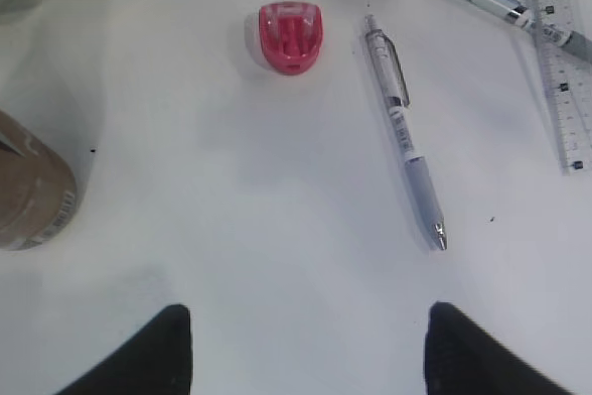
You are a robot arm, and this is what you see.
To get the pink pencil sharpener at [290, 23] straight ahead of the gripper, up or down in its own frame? up
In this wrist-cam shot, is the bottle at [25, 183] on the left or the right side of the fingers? left
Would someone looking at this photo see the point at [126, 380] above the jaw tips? no
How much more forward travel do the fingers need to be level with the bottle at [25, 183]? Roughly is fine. 10 cm
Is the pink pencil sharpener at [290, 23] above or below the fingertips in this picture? above
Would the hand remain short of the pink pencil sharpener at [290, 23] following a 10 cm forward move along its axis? yes
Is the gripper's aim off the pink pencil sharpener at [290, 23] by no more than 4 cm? no
